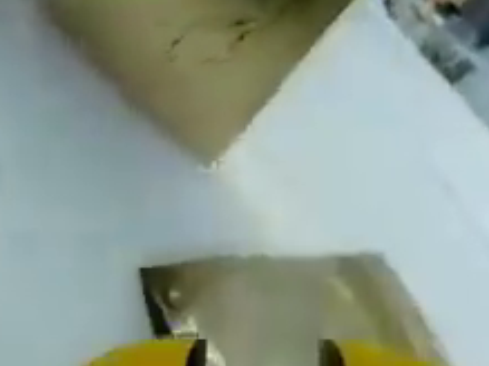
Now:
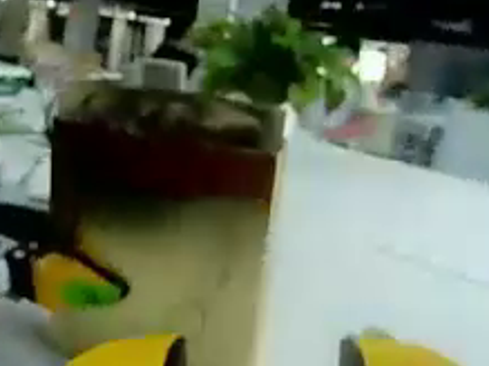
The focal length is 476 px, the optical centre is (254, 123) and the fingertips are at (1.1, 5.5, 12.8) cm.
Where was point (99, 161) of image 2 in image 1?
out of view
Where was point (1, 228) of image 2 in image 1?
out of view
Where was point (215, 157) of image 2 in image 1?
out of view
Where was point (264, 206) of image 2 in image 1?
out of view
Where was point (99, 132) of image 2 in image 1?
out of view
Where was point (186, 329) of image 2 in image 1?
[208, 45]
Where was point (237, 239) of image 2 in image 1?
out of view
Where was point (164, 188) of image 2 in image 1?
out of view
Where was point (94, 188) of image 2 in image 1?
out of view
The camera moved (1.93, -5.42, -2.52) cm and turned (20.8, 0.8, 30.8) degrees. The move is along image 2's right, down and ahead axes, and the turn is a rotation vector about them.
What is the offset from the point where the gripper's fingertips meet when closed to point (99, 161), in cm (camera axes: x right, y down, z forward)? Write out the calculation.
Same point in image 1: out of view, so can't triangulate
Depth ≈ 23.4 cm
Right of the camera ≈ -8.0 cm
Down from the camera ≈ 2.0 cm
Offset = (right, down, depth) - fingertips = (-8.0, 2.0, 23.4) - (1.1, 5.5, 12.8) = (-9.1, -3.5, 10.6) cm
Between the fingers? no
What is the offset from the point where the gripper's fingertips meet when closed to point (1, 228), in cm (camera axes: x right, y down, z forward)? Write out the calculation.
Same point in image 1: out of view, so can't triangulate
Depth ≈ 26.7 cm
Right of the camera ≈ -16.2 cm
Down from the camera ≈ 6.7 cm
Offset = (right, down, depth) - fingertips = (-16.2, 6.7, 26.7) - (1.1, 5.5, 12.8) = (-17.3, 1.2, 13.9) cm
Between the fingers? no
